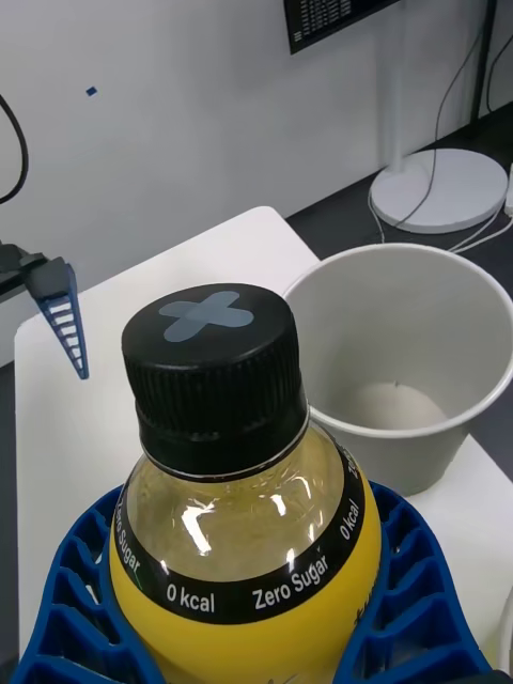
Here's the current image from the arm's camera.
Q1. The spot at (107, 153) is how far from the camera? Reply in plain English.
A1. 1.5 meters.

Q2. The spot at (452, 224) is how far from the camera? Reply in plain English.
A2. 1.7 meters.

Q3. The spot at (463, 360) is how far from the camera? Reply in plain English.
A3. 0.4 meters.

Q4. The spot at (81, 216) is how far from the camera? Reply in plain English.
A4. 1.6 meters.

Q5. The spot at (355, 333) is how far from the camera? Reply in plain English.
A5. 0.5 meters.

